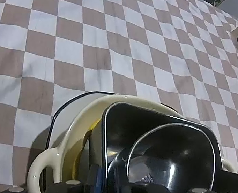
Q: Which one is more in the foreground, the black square bowl at (145,124) or the spot at pixel (146,86)?
1: the spot at pixel (146,86)
2: the black square bowl at (145,124)
A: 2
Q: How far from the spot at pixel (141,115) is the black square bowl at (145,124)? A rough figure will do.
A: 10 mm
Q: If I'm looking through this camera, how far away is the spot at pixel (155,140)?
1: 197 mm
2: 93 mm
A: 1
Q: Work out how far the spot at pixel (92,82) is from the spot at pixel (140,66).
1: 55 mm
2: 33 mm
3: 92 mm
4: 154 mm
A: 3
Q: In this picture, how far from the camera is the spot at pixel (17,61)?
1: 157 mm
2: 284 mm
3: 86 mm
4: 515 mm
A: 2
